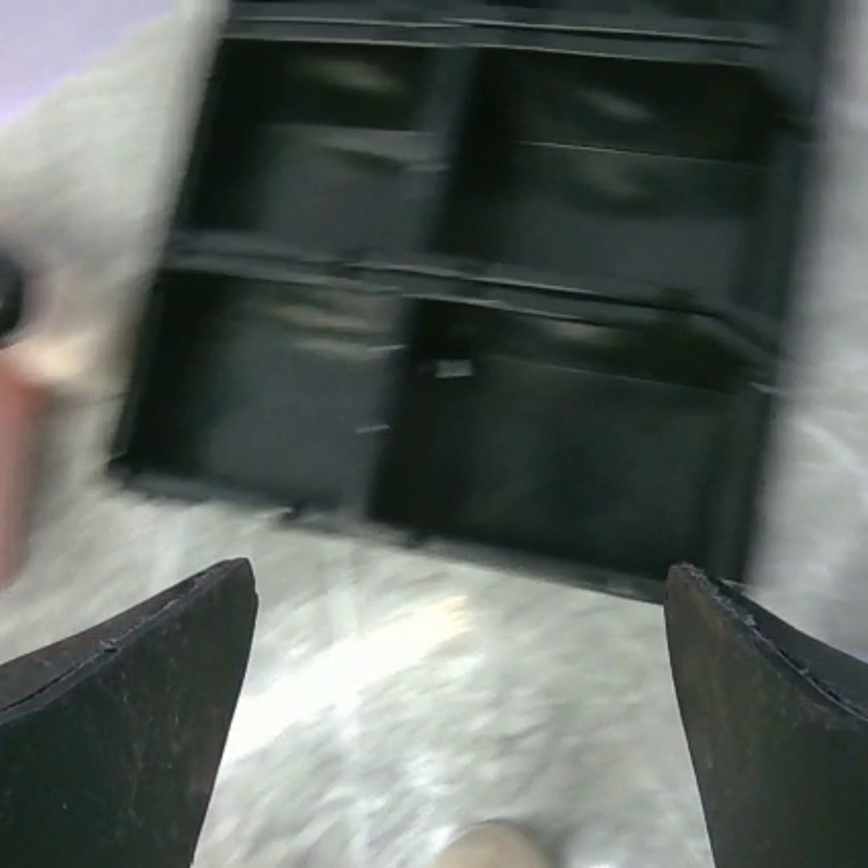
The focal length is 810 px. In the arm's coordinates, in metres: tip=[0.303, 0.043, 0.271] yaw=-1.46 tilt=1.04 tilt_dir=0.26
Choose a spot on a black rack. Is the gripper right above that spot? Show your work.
Black rack: at (470, 301)
Going straight down, the gripper lands at: (601, 599)
Error right in the image ≈ -0.045 m
Error up in the image ≈ 0.128 m
Image right, in the arm's axes = (cos(yaw), sin(yaw)) = (cos(-1.46), sin(-1.46)) = (0.111, -0.994)
Image up, in the arm's axes = (-sin(yaw), cos(yaw)) = (0.994, 0.111)
Move = error right * image right + error up * image up = -0.045 * (0.111, -0.994) + 0.128 * (0.994, 0.111) = (0.122, 0.059) m
Goal = tip + move = (0.303, 0.043) + (0.122, 0.059) = (0.425, 0.102) m
Length of the move = sqrt(0.122^2 + 0.059^2) = 0.136 m
Lined up (within 0.02 m)? 0.136 >= 0.02, so no
